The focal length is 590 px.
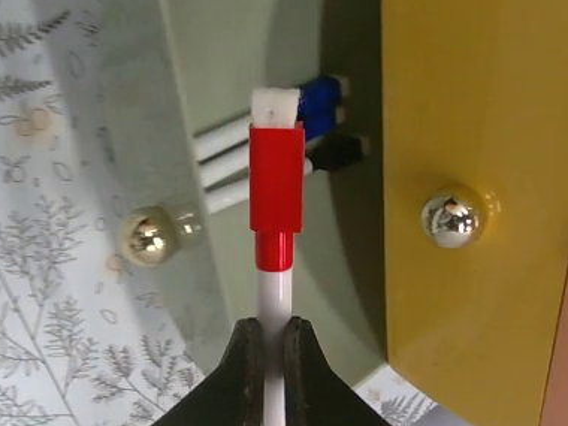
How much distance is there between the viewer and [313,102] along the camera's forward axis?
0.288 meters

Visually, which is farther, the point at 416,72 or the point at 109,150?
the point at 109,150

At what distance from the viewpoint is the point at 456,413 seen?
264 mm

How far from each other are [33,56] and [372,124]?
16.8 centimetres

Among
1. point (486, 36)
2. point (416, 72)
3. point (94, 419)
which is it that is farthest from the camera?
point (94, 419)

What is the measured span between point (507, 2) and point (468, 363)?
0.144 meters

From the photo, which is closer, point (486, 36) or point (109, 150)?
point (486, 36)

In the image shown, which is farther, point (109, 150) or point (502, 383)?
point (109, 150)

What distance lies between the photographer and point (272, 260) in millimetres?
132

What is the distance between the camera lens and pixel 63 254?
0.876ft

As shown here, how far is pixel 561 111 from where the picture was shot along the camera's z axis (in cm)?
17.4

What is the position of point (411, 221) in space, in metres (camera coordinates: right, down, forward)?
(0.051, 0.004, 0.235)

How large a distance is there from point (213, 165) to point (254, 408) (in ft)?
0.742

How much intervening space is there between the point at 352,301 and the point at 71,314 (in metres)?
0.143

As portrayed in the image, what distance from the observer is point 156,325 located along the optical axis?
31.3 cm

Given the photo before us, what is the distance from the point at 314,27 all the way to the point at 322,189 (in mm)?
83

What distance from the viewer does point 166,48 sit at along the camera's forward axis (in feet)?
0.538

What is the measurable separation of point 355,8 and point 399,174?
94 mm

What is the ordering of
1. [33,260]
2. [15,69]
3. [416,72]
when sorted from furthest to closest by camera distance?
[33,260]
[15,69]
[416,72]

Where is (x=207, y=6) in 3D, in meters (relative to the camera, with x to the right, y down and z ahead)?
(-0.034, -0.092, 0.270)

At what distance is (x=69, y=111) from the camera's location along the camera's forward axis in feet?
0.814

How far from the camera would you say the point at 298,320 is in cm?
13.6

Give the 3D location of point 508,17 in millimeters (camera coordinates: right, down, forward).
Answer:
(66, -57, 175)
